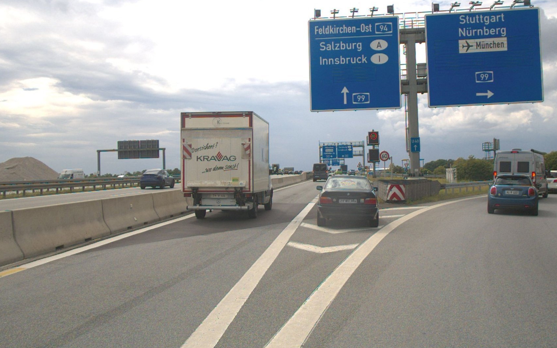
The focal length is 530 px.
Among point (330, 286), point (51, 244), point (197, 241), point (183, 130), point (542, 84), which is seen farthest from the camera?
point (542, 84)

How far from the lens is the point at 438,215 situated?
58.4 feet

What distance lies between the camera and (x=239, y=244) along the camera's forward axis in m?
11.0

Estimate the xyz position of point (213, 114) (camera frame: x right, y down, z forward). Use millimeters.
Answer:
(-1848, -1607, 15005)

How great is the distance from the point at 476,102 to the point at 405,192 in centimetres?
1222

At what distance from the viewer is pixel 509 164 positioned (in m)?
28.5

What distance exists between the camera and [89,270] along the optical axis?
8.29m

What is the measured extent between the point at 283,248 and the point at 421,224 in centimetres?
608

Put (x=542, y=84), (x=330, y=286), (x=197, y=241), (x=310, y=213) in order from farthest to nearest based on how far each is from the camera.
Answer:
(x=542, y=84), (x=310, y=213), (x=197, y=241), (x=330, y=286)

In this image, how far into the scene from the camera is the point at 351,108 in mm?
33734

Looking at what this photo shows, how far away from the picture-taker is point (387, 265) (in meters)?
8.60

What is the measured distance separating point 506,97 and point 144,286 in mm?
30893

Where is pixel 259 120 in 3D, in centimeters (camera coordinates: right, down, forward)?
(-60, -159, 1667)

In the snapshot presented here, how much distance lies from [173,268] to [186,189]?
6.86m

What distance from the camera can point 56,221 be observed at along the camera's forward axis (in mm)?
10617

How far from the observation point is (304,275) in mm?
7781

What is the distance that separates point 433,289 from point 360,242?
438cm

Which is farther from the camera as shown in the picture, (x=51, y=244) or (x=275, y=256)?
(x=51, y=244)

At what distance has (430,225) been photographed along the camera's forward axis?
48.6 feet

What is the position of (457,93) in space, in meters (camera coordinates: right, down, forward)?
(11.24, -4.81, 33.13)

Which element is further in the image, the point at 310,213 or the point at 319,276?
the point at 310,213

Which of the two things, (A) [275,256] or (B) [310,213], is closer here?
(A) [275,256]

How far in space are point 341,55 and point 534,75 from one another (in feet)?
39.2
